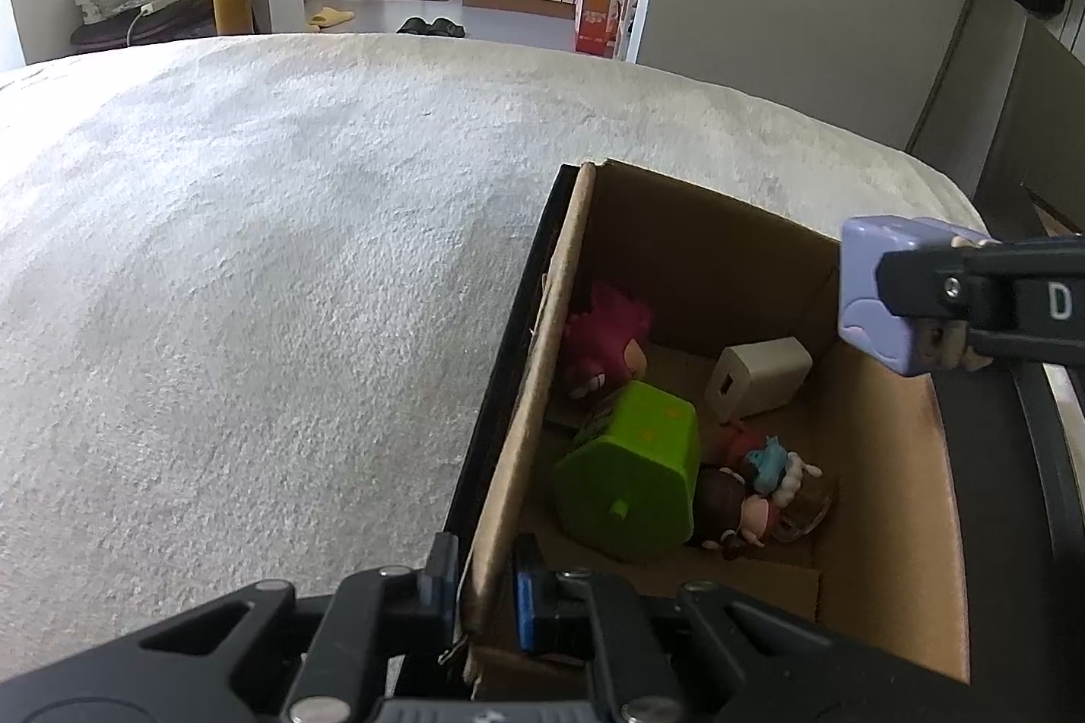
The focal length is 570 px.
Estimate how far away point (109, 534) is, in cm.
20.6
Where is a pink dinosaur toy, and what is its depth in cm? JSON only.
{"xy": [601, 345], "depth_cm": 22.1}
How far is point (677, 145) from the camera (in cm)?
45.6
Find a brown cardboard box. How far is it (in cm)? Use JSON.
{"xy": [728, 273], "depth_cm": 22.8}
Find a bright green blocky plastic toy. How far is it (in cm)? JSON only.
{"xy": [626, 479], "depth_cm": 18.0}
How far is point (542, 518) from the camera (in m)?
0.209
